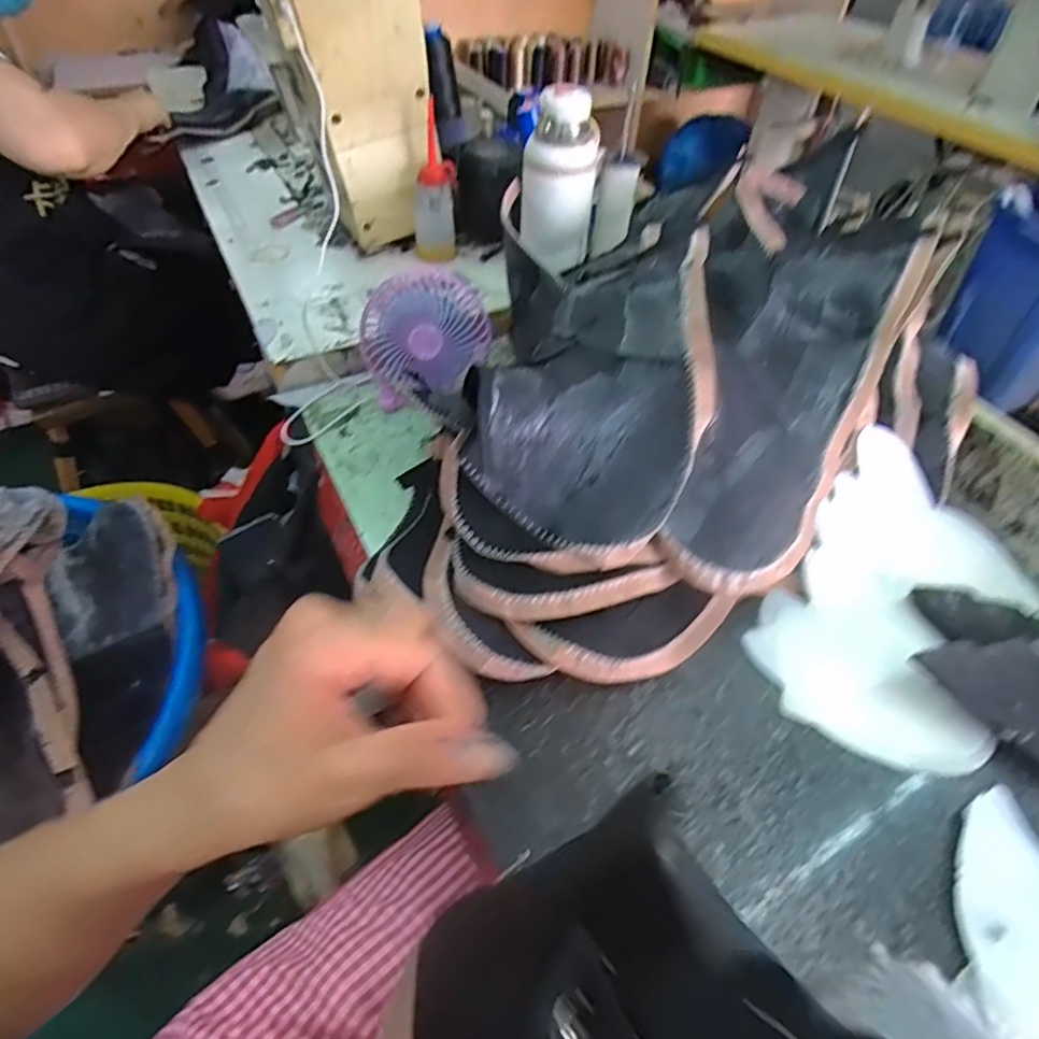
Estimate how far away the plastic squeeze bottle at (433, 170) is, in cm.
82.0
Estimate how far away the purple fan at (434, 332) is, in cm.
67.2
